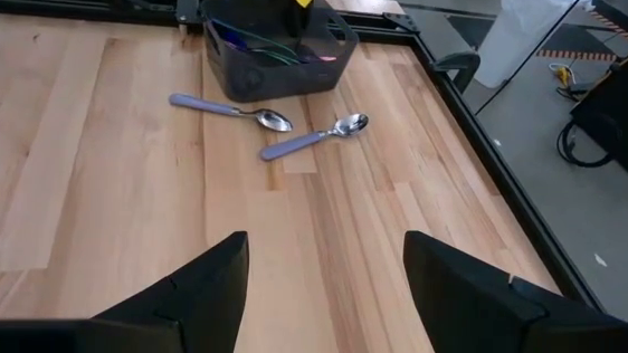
> Identify the one closer to the camera: point (179,60) or point (622,296). Answer in a sentence.
Point (179,60) is closest.
> From the camera's point of view, is point (254,322) or point (123,6) farther away? Answer in a sentence.
That's point (123,6).
> dist point (123,6) to point (254,322)? Tell me briefly.
515 mm
> How far is point (478,39) beyond point (306,173) as seen from the camera? Tell me briefly.
About 2440 mm.
> Point (98,247) — depth? Tell me briefly.
Looks like 332 mm.
> Quick check: how far is point (98,247) from point (179,60)? Answer in a sentence.
The distance is about 313 mm.
> Distance between point (478,39) and point (622,296) please
Tell me briefly.
Just about 2059 mm.
